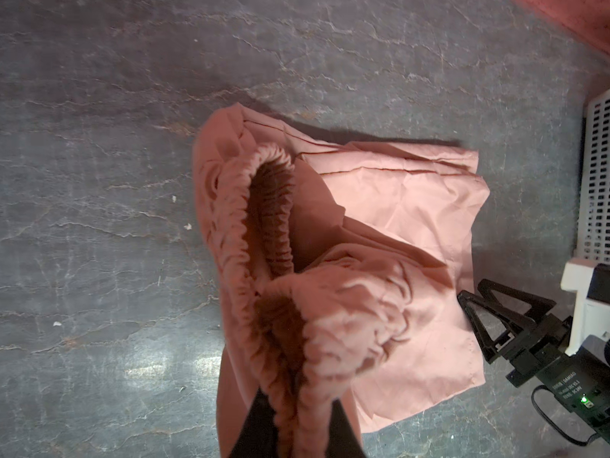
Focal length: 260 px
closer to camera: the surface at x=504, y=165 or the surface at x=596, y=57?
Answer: The surface at x=504, y=165
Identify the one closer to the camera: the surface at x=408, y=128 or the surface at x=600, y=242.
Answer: The surface at x=408, y=128
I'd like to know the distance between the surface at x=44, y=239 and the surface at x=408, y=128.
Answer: 41.2 cm
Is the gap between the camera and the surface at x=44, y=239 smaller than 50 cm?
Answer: Yes
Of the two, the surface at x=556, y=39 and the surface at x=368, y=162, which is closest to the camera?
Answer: The surface at x=368, y=162
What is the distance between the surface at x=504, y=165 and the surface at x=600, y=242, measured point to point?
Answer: 20.6 cm
